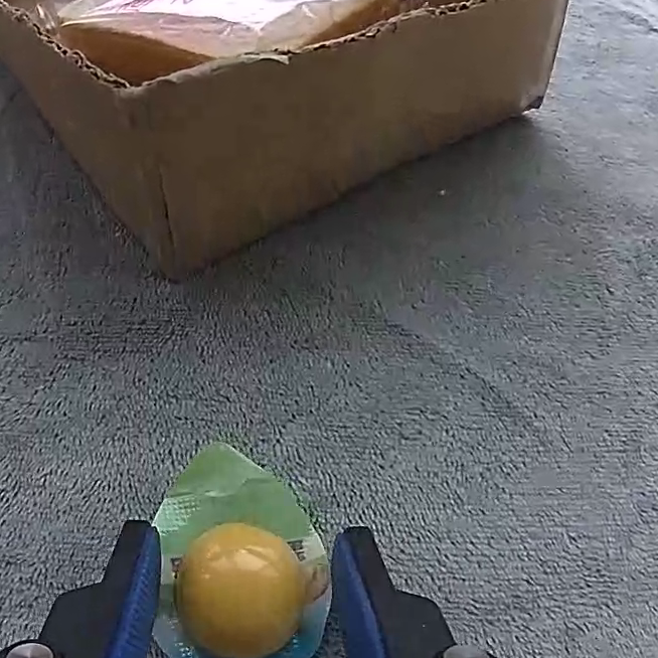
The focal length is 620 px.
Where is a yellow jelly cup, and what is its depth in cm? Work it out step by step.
Position in the image: (241, 591)
Opposite edges: (174, 592), (307, 592)
Size in the image = 307 - 174 = 133 px
Actual size: about 2.5 cm
Depth = focal length * actual size / size in the image = 620 * 2.5 / 133 = 11.7 cm
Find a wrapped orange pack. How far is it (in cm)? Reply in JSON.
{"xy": [216, 12], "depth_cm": 15.9}
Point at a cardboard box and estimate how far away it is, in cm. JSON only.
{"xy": [337, 153], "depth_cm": 15.9}
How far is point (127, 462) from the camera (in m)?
0.144
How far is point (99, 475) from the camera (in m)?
0.143
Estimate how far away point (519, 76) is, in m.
0.174
